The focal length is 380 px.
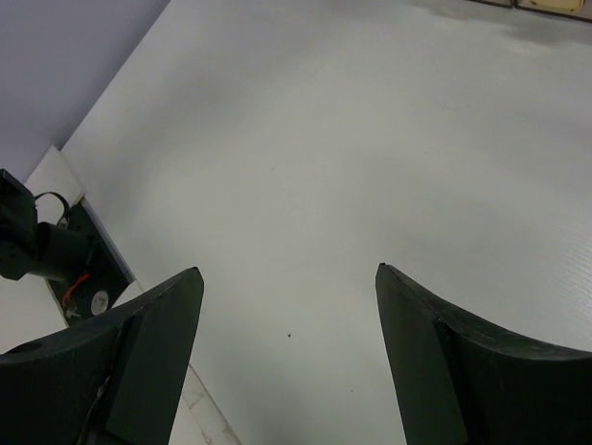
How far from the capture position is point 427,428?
3.53 inches

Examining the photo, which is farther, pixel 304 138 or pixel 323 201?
pixel 304 138

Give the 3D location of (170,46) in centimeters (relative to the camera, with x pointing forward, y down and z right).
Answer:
(57.7, -26.7, -19.0)

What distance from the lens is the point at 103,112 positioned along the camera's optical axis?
24.17 inches

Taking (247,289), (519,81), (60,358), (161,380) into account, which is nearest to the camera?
(60,358)

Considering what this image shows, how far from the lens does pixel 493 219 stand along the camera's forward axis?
25.7cm

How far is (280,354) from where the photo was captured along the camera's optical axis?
0.30 meters

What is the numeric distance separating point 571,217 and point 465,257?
68mm

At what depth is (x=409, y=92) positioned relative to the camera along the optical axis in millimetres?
330

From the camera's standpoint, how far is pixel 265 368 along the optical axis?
0.30m

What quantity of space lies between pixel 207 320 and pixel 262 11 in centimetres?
39.1

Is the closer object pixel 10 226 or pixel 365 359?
pixel 365 359

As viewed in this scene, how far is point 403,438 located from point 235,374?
14.5cm

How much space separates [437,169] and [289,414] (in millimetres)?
218

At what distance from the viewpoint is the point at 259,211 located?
0.37 m

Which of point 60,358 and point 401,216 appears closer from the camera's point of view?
point 60,358

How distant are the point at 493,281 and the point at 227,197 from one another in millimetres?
262

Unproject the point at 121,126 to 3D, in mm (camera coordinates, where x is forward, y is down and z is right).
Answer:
(568, -144, -261)

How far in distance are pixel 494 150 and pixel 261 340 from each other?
23.5 centimetres

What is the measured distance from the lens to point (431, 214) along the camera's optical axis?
0.28 metres

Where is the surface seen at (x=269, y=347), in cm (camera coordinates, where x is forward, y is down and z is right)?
(31.0, 10.3, -2.2)

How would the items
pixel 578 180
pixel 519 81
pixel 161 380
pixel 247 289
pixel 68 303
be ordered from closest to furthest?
1. pixel 161 380
2. pixel 578 180
3. pixel 519 81
4. pixel 247 289
5. pixel 68 303

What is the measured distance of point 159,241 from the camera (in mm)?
429
